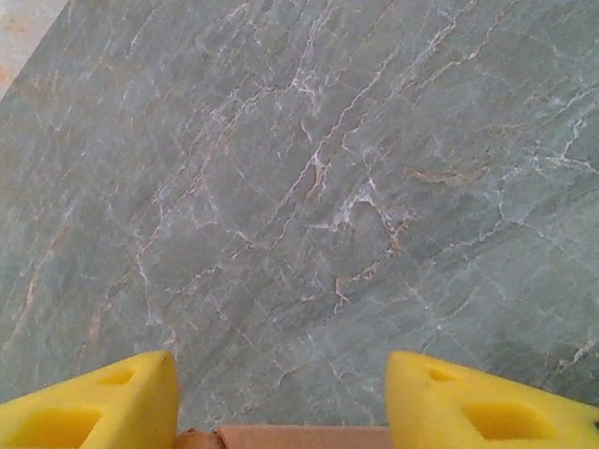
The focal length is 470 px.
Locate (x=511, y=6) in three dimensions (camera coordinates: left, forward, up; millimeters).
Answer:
(-76, 167, 78)

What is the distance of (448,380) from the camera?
0.08 m

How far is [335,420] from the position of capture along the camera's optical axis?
7.28 inches

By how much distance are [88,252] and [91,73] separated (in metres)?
0.16

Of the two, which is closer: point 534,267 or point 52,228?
point 534,267

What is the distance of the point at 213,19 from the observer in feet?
0.93

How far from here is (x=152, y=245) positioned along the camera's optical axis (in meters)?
0.28

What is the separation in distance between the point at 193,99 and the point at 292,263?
0.431 ft

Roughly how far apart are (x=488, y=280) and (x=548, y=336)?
0.92 inches

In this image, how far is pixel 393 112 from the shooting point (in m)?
0.19

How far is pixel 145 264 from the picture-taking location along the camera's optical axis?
0.28m

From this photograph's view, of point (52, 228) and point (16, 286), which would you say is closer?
point (52, 228)

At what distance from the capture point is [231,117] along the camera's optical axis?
0.835ft

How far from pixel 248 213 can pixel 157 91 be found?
0.13 metres

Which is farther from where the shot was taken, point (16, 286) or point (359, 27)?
point (16, 286)

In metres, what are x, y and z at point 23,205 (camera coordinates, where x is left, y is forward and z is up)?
(0.256, 0.423, 0.017)

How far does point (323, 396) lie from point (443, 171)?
0.322 ft

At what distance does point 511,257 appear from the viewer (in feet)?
0.51

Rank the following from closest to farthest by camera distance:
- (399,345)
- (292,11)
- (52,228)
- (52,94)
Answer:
1. (399,345)
2. (292,11)
3. (52,228)
4. (52,94)

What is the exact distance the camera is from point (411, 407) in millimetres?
82

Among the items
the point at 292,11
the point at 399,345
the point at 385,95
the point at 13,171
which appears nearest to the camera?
the point at 399,345

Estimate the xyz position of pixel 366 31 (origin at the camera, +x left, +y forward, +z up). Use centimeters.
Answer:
(-3.0, 20.6, 8.6)

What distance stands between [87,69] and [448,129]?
1.093 ft
